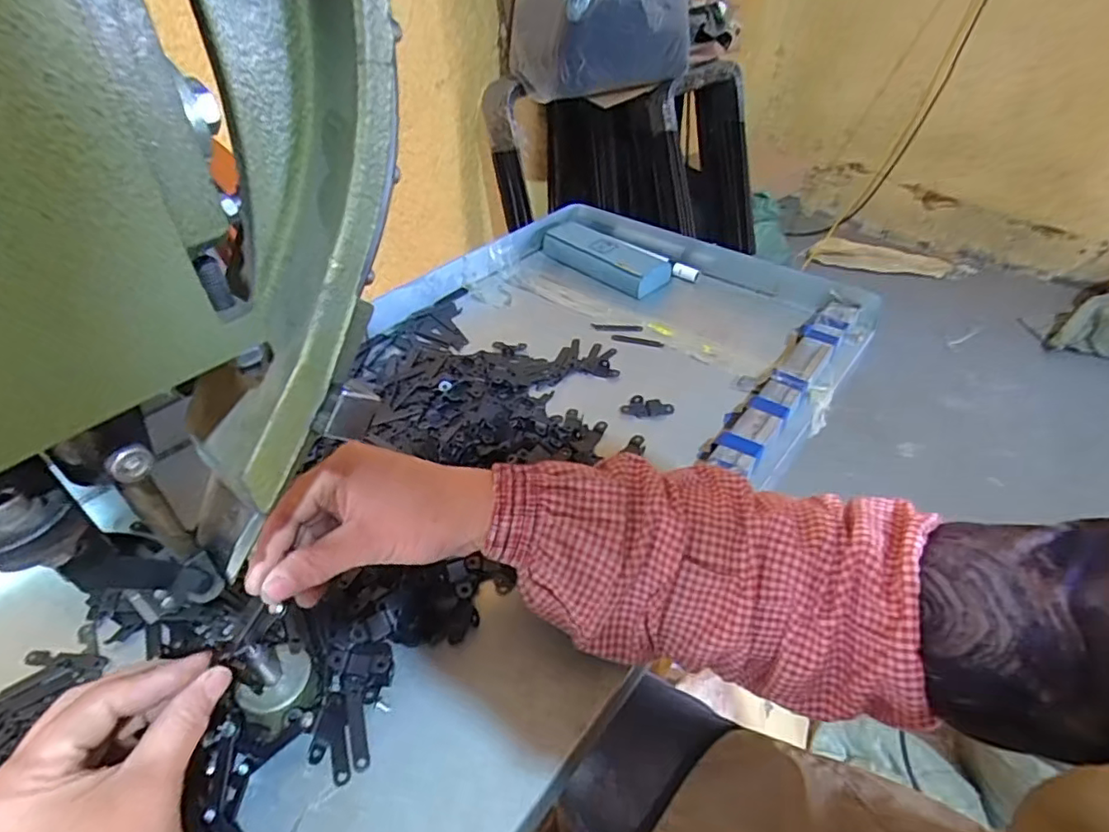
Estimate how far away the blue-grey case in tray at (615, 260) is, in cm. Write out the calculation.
Edges: (544, 233), (665, 285)
Actual span ≈ 16.0 cm
Apparent span = √((665 − 544)² + (285 − 233)²) = 132 px
Focal length ≈ 590 px
Depth = focal length × actual span ÷ apparent span = 590 × 16.0 ÷ 132 = 71.5 cm
